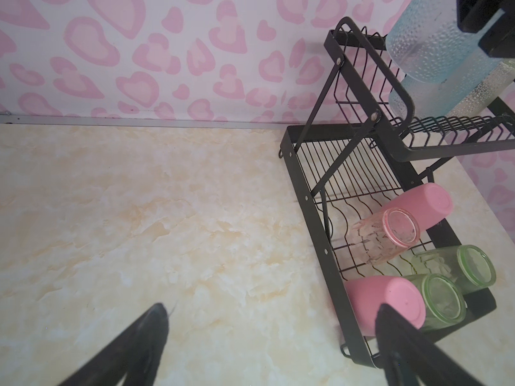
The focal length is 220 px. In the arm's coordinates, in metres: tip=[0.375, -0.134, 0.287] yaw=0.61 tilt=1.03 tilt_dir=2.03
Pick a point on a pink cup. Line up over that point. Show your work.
Pink cup: at (370, 291)
Going straight down, the gripper lands at: (223, 331)
Offset right in the image ≈ 0.188 m
Offset up in the image ≈ 0.040 m
Image right, in the arm's axes = (cos(yaw), sin(yaw)) = (cos(0.61), sin(0.61)) = (0.820, 0.573)
Image up, in the arm's axes = (-sin(yaw), cos(yaw)) = (-0.573, 0.820)
Move = offset right · image right + offset up · image up = 0.188 · (0.820, 0.573) + 0.040 · (-0.573, 0.820) = (0.131, 0.141) m
Goal = tip + move = (0.375, -0.134) + (0.131, 0.141) = (0.506, 0.007) m
Distance to move = √(0.131² + 0.141²) = 0.192 m
Already lined up (within 0.02 m)? 0.192 ≥ 0.02, so no
